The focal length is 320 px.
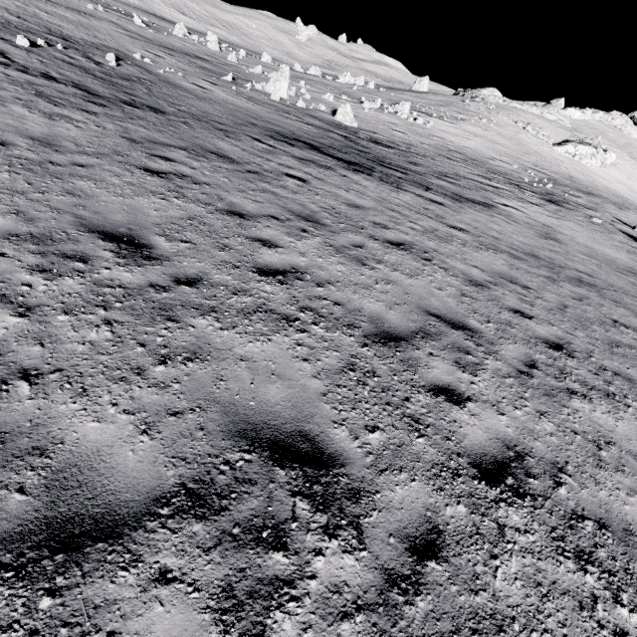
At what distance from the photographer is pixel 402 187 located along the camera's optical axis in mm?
13516

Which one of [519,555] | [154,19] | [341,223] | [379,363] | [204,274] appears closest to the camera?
[519,555]

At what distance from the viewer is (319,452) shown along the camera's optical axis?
3.13 m

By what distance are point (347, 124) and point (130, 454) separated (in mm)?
26435

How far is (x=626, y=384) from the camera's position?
6.08 metres

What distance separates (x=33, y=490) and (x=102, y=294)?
89.5 inches

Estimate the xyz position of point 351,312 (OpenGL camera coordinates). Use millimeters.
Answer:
(540, 105, -5156)

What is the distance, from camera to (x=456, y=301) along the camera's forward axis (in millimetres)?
6645

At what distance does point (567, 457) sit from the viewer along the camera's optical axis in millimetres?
4117

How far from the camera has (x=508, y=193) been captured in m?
21.4

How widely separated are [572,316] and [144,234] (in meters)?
9.74

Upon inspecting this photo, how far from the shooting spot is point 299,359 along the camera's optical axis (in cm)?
399

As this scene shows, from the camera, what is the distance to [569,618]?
8.79 ft

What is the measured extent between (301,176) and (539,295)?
25.4 feet

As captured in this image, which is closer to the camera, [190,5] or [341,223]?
[341,223]

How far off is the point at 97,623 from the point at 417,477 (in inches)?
106

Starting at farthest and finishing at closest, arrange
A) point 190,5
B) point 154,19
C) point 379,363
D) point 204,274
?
point 190,5 > point 154,19 > point 204,274 > point 379,363

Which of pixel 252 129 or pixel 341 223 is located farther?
pixel 252 129

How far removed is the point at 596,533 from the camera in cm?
338

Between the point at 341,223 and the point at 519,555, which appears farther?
the point at 341,223

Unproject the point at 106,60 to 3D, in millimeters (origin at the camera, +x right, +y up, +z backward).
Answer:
(-9909, 12101, -14922)

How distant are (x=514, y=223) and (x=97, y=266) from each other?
16.8m

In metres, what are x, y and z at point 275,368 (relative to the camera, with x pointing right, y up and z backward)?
(-0.51, -0.59, -3.76)
